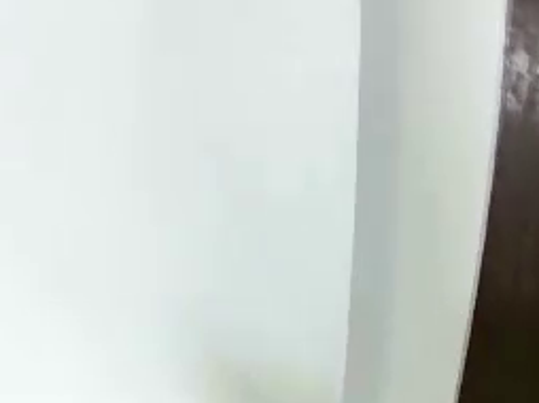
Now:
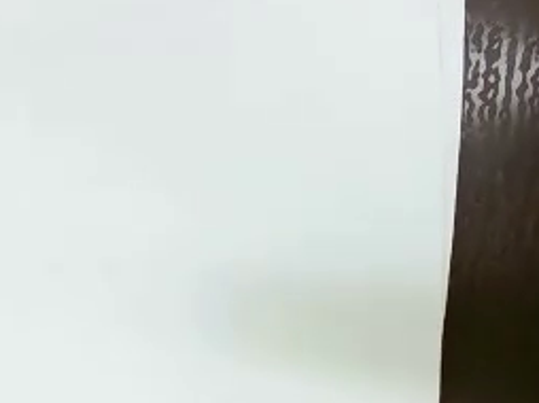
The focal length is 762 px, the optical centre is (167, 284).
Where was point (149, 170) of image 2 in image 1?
[154, 191]
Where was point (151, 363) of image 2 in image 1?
[151, 391]
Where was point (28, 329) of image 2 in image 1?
[26, 346]
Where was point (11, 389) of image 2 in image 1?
out of view
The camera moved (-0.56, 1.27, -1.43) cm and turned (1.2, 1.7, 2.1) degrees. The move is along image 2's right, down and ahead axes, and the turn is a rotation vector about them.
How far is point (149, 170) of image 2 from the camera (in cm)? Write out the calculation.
Same point in image 1: (154, 191)
Lens distortion: small
With the camera's turn undone = (154, 191) rotated by (-1.2, -1.7, -2.1) degrees = (128, 208)
Disparity in y = 208 - 170 = 38 px
Pixels from centre = 208 - 284 = -76 px
Depth = (focal length × move down - pixels from centre × move ahead) / disparity = (762 × 1.27 - (-76) × (-1.43)) / 38 = (967.74 - 108.68) / 38 = 859.06 / 38 = 22.6 cm
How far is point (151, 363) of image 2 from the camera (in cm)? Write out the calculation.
Same point in image 1: (151, 391)
Lens distortion: small
With the camera's turn undone = (151, 391) rotated by (-1.2, -1.7, -2.1) degrees = (133, 408)
Disparity in y = 408 - 363 = 45 px
Pixels from centre = 408 - 284 = 124 px
Depth = (focal length × move down - pixels from centre × move ahead) / disparity = (762 × 1.27 - 124 × (-1.43)) / 45 = (967.74 - (-177.32)) / 45 = 1145.06 / 45 = 25.4 cm
